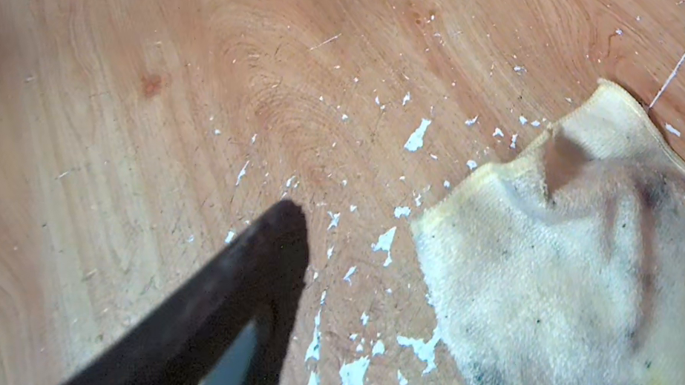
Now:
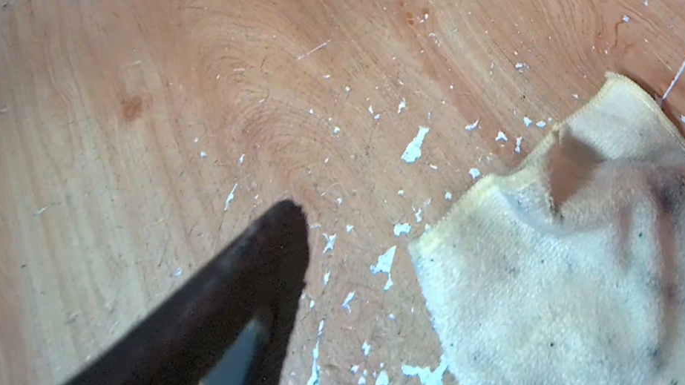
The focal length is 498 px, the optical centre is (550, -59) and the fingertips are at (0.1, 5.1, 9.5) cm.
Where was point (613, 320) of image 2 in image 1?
[595, 303]
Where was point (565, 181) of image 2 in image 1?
[558, 173]
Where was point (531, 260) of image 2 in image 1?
[522, 245]
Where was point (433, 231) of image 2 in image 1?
[434, 211]
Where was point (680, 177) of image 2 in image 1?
[663, 177]
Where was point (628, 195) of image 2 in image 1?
[615, 188]
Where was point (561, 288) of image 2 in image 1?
[549, 271]
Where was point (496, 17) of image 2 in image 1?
[498, 22]
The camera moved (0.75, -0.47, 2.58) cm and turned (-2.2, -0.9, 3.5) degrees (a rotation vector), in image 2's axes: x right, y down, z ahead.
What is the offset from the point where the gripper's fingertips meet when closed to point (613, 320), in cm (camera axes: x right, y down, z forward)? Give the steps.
In image 1: (595, 303)
Lens distortion: small
Without the rotation = (595, 303) rotated by (2.2, 0.9, -3.5) degrees = (623, 272)
Parallax in y = 272 - 320 = -48 px
Pixels from centre = 272 - (-59) = 331 px
Depth = (focal length * move down - pixels from centre * move ahead) / parallax = (498 * (-0.47) - 331 * 2.58) / (-48) = (-234.06 - 853.98) / (-48) = -1088.04 / (-48) = 22.7 cm
Right of the camera: about 2.9 cm
Down from the camera: about 16.2 cm
From the fingertips = (right, down, depth) - fingertips = (2.9, 16.2, 22.7) - (0.1, 5.1, 9.5) = (2.8, 11.1, 13.2) cm
Between the fingers? no
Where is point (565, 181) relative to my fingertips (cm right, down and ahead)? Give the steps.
In image 1: (558, 173)
Lens distortion: small
Without the rotation = (558, 173) rotated by (2.2, 0.9, -3.5) degrees = (579, 149)
Parallax in y = 149 - 181 = -32 px
Pixels from centre = 149 - (-59) = 208 px
Depth = (focal length * move down - pixels from centre * move ahead) / parallax = (498 * (-0.47) - 208 * 2.58) / (-32) = (-234.06 - 536.64) / (-32) = -770.7 / (-32) = 24.1 cm
Right of the camera: about 0.7 cm
Down from the camera: about 10.8 cm
From the fingertips = (right, down, depth) - fingertips = (0.7, 10.8, 24.1) - (0.1, 5.1, 9.5) = (0.6, 5.7, 14.6) cm
Between the fingers? no
